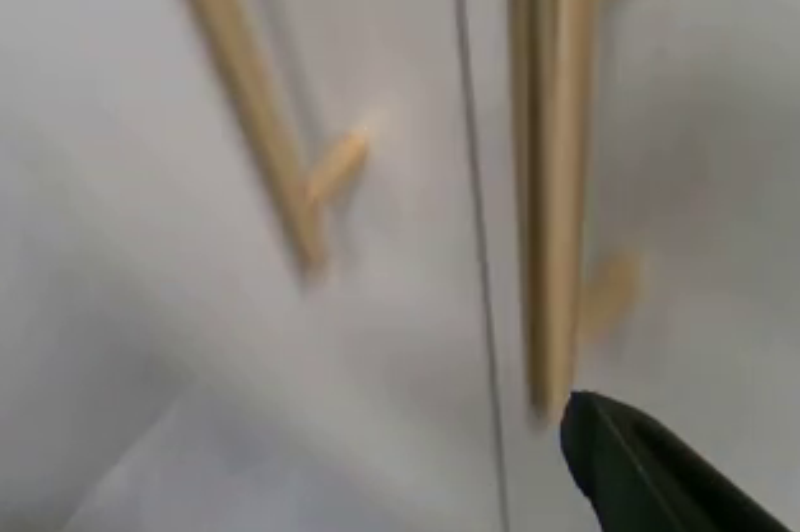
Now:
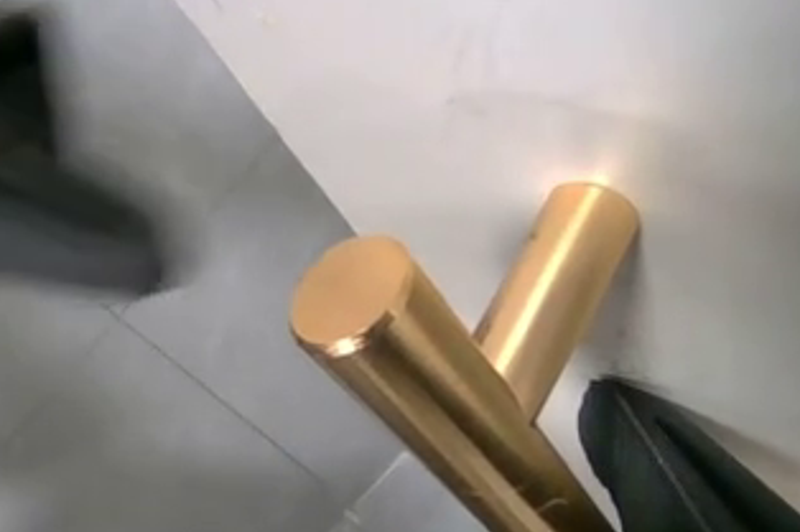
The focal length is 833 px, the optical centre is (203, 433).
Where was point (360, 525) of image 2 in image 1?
out of view
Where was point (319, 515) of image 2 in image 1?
out of view
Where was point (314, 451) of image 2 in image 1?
[7, 500]
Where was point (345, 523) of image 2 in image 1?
out of view
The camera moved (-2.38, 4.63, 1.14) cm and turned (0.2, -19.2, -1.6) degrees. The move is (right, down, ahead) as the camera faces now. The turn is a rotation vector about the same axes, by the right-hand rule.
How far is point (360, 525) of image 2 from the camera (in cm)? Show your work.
In image 1: out of view, so can't triangulate
Depth by eye ≈ 88.9 cm
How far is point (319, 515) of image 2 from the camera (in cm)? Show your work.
In image 1: out of view, so can't triangulate
Depth by eye ≈ 84.7 cm
